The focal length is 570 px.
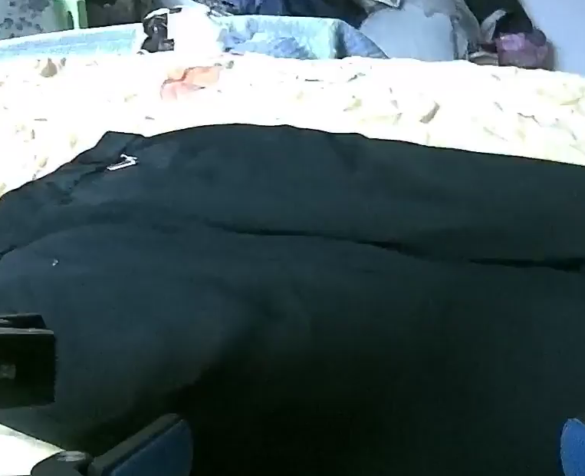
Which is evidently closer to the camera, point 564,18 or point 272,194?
point 272,194

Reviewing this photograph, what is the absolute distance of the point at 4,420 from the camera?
0.215 m

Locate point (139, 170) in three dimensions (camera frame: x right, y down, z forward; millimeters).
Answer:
(-110, -49, 401)

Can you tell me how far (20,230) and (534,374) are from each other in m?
0.335

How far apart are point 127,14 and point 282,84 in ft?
7.524

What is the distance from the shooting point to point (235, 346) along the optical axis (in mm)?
245

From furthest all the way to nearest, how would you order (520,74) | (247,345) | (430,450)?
(520,74)
(247,345)
(430,450)

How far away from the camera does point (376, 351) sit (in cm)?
23.8

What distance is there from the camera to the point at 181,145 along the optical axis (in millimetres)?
426

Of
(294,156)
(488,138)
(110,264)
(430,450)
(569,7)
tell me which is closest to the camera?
(430,450)

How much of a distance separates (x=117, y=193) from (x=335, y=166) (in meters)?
0.145

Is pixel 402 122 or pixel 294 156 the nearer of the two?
pixel 294 156

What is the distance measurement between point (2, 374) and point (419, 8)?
204.5cm

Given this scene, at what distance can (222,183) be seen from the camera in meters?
0.365

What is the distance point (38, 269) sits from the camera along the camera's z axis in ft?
1.041

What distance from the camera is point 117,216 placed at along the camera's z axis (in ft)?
1.108

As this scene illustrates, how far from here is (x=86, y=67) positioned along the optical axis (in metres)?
0.848

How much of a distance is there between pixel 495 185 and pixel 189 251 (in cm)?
18.9

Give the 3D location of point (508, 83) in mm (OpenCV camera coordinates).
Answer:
(243, -183, 615)

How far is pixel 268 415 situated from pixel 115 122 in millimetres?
443

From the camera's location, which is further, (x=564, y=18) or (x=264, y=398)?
(x=564, y=18)

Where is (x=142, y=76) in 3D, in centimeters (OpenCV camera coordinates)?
(-20.5, -21.8, 74.1)

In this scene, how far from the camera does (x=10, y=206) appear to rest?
40.4cm
